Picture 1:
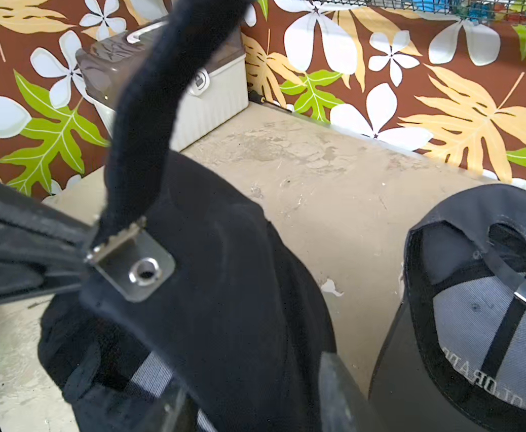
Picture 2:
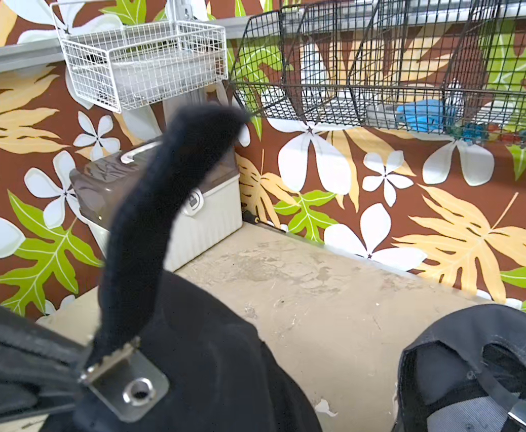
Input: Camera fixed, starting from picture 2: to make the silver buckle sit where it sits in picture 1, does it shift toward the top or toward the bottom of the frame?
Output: Toward the top.
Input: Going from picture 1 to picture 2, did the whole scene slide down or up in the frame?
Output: Down.
